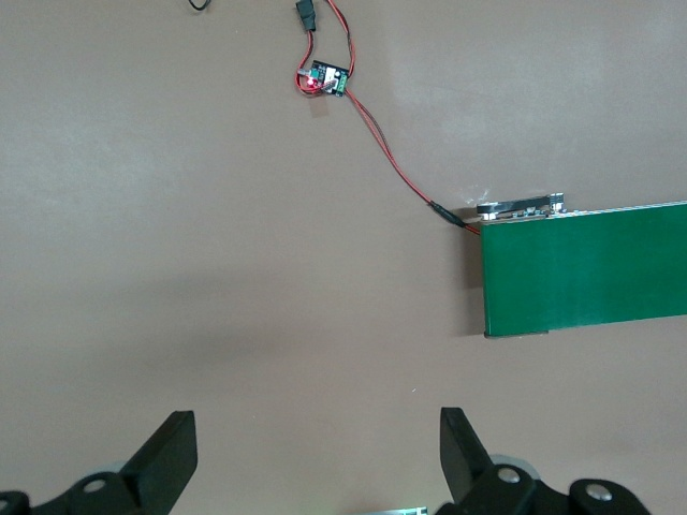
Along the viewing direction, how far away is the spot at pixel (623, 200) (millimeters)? 584 millimeters.
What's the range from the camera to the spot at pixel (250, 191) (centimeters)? 58 centimeters.
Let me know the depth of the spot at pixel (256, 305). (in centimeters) 61 centimeters.
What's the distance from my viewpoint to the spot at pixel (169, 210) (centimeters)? 58 centimeters.
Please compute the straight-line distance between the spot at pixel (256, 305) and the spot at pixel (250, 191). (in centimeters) 16 centimeters.
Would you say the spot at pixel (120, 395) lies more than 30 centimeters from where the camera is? Yes.
